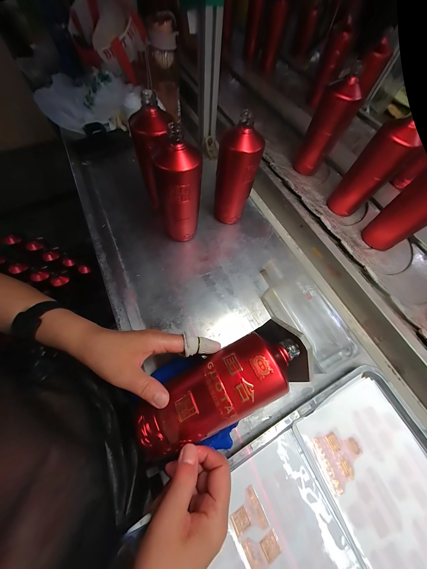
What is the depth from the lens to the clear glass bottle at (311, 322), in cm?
38.3
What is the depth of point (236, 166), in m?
0.388
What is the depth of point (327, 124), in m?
0.458
